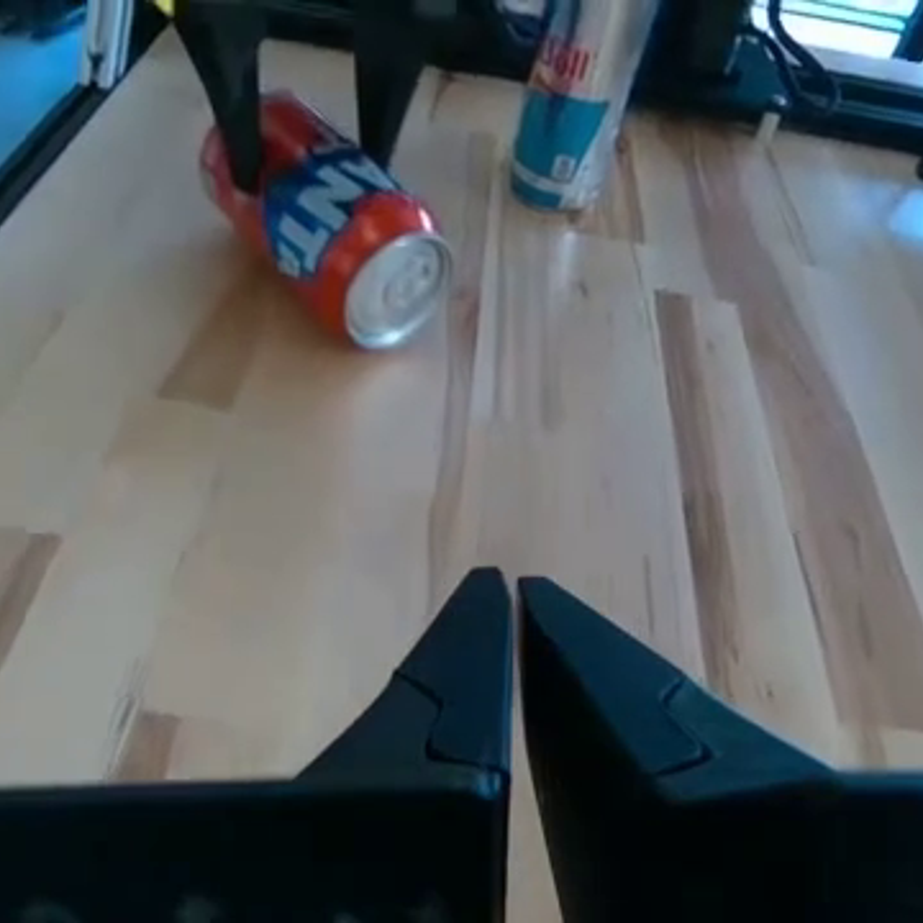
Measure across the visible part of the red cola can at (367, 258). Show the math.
Real size ≈ 9.6 cm
Opposite edges: (265, 149), (424, 319)
Size in the image = √((424 - 265)² + (319 - 149)²) = 233 px
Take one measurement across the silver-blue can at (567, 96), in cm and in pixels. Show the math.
Real size ≈ 4.8 cm
Opposite edges: (529, 86), (621, 110)
Size in the image = √((621 - 529)² + (110 - 86)²) = 95 px
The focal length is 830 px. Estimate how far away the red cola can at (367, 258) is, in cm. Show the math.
Distance = focal length · real size / size in the image = 830 · 9.6 / 233 = 34.2 cm
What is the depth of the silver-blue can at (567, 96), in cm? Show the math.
Distance = focal length · real size / size in the image = 830 · 4.8 / 95 = 41.9 cm
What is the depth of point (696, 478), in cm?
34.1
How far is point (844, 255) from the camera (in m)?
0.478
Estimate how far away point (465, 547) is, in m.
0.301
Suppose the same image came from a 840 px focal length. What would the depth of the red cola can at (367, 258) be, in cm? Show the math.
Distance = focal length · real size / size in the image = 840 · 9.6 / 233 = 34.6 cm
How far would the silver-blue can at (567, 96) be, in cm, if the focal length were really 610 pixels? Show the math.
Distance = focal length · real size / size in the image = 610 · 4.8 / 95 = 30.8 cm
